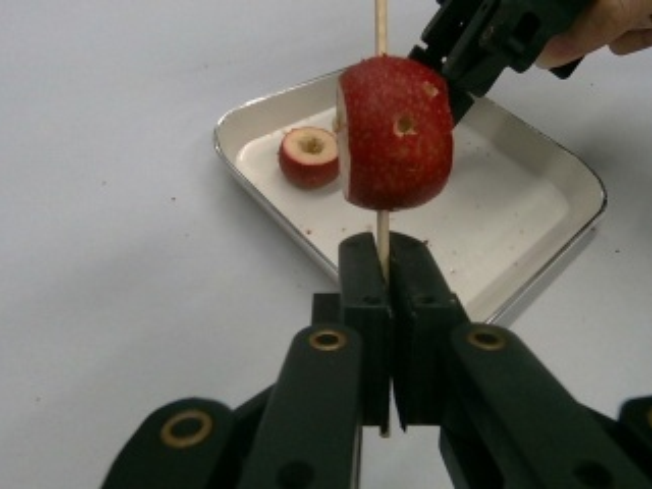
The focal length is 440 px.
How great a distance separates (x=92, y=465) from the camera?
0.130 metres

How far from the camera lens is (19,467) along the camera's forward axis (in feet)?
0.420

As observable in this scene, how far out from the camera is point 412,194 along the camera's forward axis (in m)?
0.085

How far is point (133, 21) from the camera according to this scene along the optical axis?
0.289 m

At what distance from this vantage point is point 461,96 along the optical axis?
0.186m

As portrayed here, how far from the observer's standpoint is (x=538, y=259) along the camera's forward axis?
0.198 metres

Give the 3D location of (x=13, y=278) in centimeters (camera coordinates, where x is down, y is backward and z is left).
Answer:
(1.3, -16.5, 11.6)

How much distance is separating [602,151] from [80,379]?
29.3 cm

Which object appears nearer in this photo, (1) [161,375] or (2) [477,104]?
(1) [161,375]

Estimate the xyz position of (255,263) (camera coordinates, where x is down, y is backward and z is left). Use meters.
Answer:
(0.008, -0.182, 0.029)

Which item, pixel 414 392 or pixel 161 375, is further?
pixel 161 375

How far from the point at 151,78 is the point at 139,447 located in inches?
9.61

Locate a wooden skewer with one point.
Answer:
(384,239)

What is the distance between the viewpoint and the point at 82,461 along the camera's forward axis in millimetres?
131

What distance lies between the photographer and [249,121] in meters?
0.219

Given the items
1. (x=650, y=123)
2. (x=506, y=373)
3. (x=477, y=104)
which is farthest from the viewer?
(x=650, y=123)

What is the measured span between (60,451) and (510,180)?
224 millimetres

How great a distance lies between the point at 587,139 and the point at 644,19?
0.099 metres
